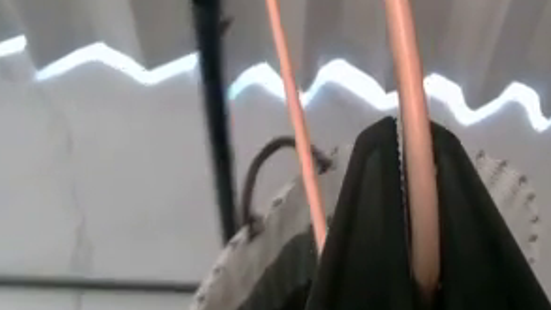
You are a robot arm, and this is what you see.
- Tell me the distance from the viewpoint to the surface at [198, 156]. (in m) Answer in JSON.
- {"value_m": 1.37}
- Tell me the distance from the viewpoint to the surface at [247, 49]. (in m) Answer in JSON.
- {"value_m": 1.38}
- Tell me the distance from the viewpoint to the surface at [465, 85]. (in m) Answer in JSON.
- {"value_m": 1.40}
- Tell me the distance from the viewpoint to the surface at [151, 155]. (in m) Answer in JSON.
- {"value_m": 1.37}
- Tell me the distance from the viewpoint to the surface at [461, 10]. (in m) Answer in JSON.
- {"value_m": 1.23}
- Tell me the distance from the viewpoint to the surface at [100, 309]. (in m) Answer in JSON.
- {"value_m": 1.15}
- How far back from the lens is the surface at [472, 25], in m? Answer in JSON.
- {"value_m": 1.26}
